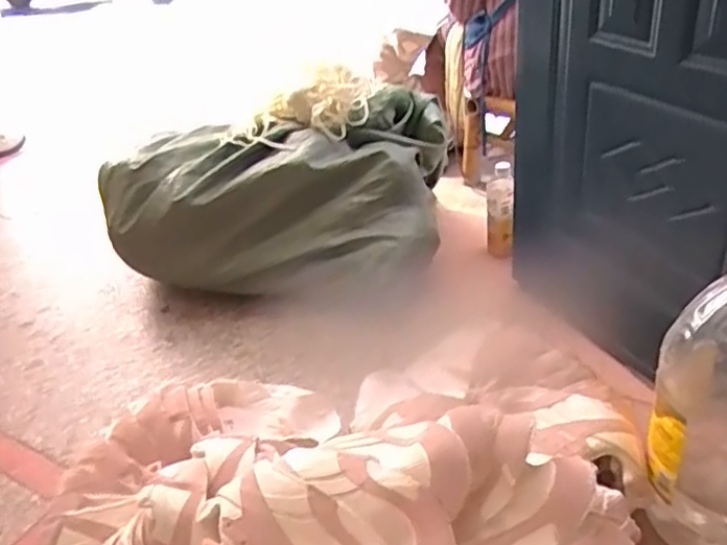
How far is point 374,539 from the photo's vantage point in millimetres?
636

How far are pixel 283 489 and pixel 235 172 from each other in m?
0.788

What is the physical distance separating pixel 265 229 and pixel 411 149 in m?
0.344

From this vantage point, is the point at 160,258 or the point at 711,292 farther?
the point at 160,258

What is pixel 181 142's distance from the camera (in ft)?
4.683

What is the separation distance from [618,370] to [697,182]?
36.5 centimetres

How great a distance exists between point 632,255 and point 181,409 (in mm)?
706

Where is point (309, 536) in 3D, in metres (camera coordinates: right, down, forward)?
(-0.051, 0.248, 0.644)

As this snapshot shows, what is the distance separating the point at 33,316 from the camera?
4.737 feet

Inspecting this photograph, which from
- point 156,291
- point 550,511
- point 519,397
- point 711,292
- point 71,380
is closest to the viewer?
point 550,511

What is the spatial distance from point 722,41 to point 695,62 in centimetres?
4.3

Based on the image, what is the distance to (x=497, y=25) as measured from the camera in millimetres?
1537

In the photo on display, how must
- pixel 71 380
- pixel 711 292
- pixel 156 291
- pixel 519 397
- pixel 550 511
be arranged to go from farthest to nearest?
pixel 156 291, pixel 71 380, pixel 519 397, pixel 711 292, pixel 550 511

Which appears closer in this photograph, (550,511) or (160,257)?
(550,511)

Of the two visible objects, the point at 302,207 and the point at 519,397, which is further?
the point at 302,207

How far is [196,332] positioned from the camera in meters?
1.355

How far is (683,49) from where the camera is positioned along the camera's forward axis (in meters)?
0.822

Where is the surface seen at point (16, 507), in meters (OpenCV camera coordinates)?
(-0.518, 0.352, 1.020)

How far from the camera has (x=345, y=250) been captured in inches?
52.97

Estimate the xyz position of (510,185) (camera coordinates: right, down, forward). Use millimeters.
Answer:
(294, -175, 1371)

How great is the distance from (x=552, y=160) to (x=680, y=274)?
316 mm

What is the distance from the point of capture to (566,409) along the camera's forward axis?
0.889 meters

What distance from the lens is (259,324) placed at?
133.5 cm
